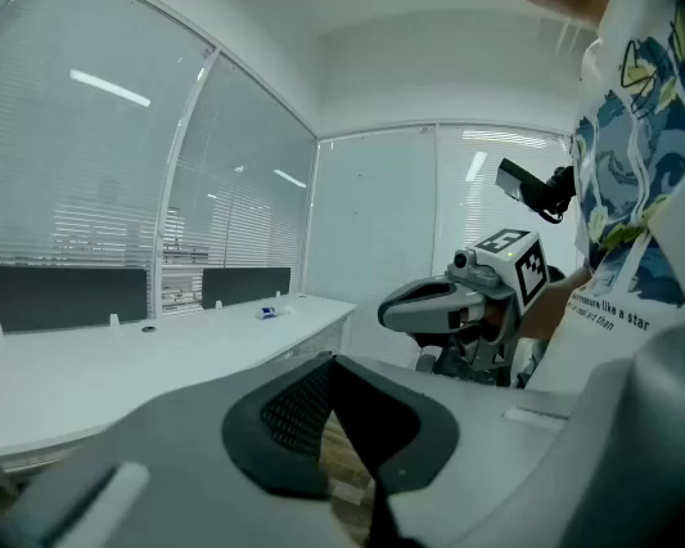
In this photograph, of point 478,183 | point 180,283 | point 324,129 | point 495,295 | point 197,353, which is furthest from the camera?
point 324,129

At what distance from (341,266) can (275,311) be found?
0.774m

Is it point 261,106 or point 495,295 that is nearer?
point 495,295

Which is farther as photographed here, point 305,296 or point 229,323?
point 305,296

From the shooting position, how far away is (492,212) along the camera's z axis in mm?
1198

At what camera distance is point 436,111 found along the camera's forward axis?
1278 mm

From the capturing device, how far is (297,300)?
4.872ft

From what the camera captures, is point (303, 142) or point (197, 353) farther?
point (303, 142)

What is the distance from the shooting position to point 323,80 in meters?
1.592

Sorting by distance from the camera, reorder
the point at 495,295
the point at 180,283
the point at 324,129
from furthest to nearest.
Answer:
the point at 324,129 > the point at 180,283 > the point at 495,295

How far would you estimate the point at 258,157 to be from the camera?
114.6 centimetres

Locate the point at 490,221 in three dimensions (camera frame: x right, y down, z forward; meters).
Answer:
(1.085, -0.363, 1.211)

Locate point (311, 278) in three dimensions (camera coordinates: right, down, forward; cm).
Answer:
(-28.7, 4.3, 179.2)

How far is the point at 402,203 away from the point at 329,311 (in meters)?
0.997

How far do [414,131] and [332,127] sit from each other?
0.809 m

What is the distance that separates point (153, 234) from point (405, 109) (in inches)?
81.63

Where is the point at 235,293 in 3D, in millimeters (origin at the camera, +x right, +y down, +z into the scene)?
(-663, 132, 1113)

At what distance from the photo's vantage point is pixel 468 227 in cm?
127.4

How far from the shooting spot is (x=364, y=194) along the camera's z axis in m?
1.565

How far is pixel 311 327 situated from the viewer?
99.1cm

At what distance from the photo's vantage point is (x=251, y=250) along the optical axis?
48.65 inches

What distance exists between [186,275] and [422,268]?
1.523 metres

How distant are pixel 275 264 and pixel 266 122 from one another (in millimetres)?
1090
